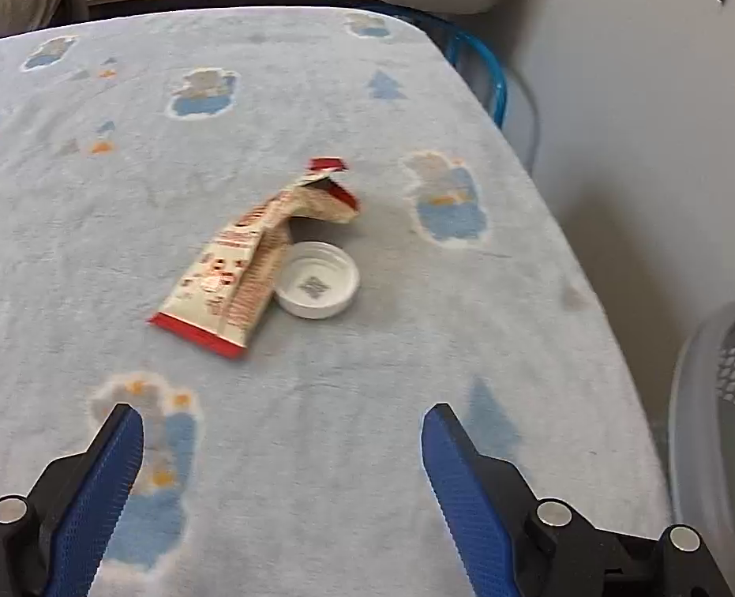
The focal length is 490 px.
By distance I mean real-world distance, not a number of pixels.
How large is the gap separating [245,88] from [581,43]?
0.61 meters

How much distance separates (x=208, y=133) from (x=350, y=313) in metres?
0.17

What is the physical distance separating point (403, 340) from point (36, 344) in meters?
0.17

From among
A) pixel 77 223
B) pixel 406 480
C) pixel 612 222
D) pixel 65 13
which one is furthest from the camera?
pixel 65 13

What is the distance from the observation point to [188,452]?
0.17 metres

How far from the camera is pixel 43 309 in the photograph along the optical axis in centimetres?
20.0

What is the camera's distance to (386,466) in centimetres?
18.4

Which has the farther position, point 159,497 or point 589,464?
point 589,464

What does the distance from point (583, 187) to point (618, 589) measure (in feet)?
2.52

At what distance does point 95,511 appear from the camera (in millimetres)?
75

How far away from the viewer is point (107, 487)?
0.273ft

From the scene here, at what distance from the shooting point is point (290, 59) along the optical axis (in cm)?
39.6

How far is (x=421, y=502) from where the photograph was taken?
177 millimetres

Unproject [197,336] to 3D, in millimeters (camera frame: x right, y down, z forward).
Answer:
(-74, 16, 202)

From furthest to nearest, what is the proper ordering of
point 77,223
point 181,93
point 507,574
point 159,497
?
point 181,93
point 77,223
point 159,497
point 507,574

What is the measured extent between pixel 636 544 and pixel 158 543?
0.503 ft

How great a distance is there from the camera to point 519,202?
30.4 cm

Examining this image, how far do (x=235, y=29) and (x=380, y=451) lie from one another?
444 mm

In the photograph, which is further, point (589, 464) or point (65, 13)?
point (65, 13)

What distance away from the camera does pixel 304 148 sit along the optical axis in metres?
0.31

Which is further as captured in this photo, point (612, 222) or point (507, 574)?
point (612, 222)

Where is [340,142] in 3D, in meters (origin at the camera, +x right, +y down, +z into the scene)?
(-0.016, -0.105, 0.317)

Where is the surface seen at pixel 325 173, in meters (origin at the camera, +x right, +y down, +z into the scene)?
(-0.021, -0.066, 0.249)
